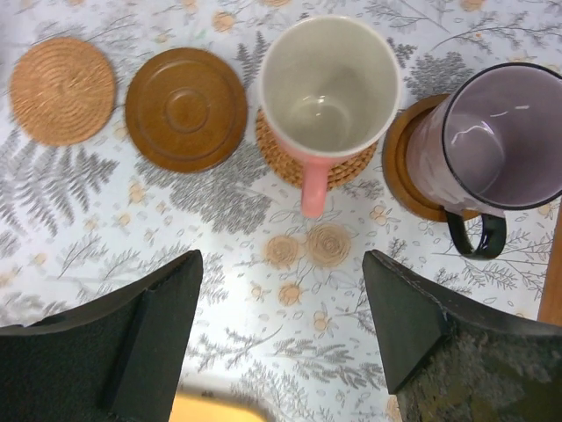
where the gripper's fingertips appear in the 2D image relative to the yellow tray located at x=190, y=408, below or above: Above.
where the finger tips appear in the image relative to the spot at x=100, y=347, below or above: Above.
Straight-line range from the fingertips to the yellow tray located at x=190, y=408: 0.24 meters.
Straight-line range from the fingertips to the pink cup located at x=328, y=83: 0.18 meters.
